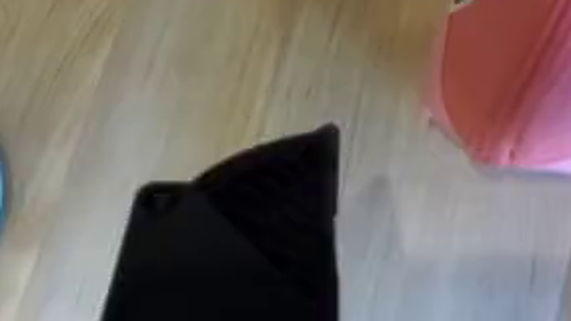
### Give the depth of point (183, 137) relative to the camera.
33.9 centimetres

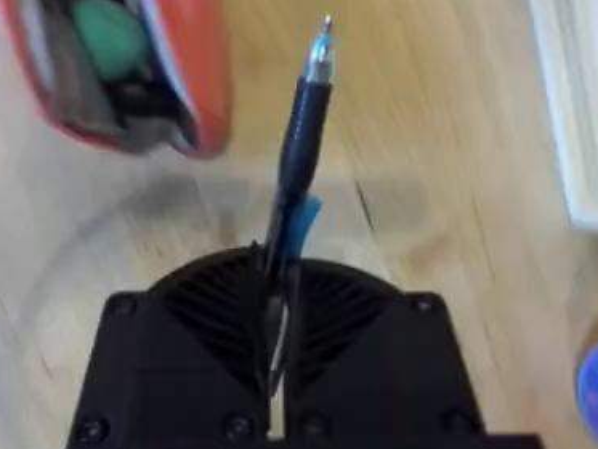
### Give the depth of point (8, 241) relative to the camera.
33.0 centimetres

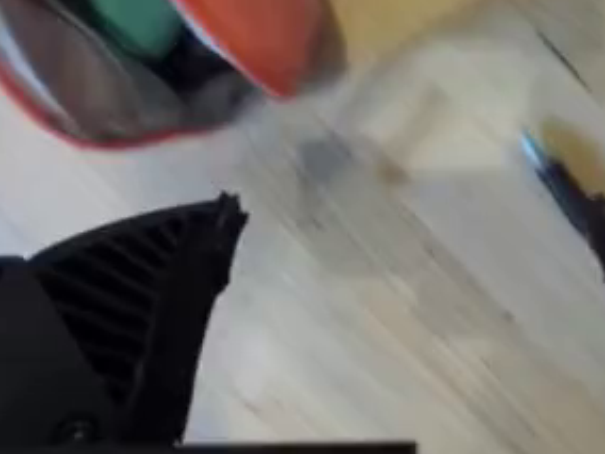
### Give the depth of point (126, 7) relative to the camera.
30.5 centimetres

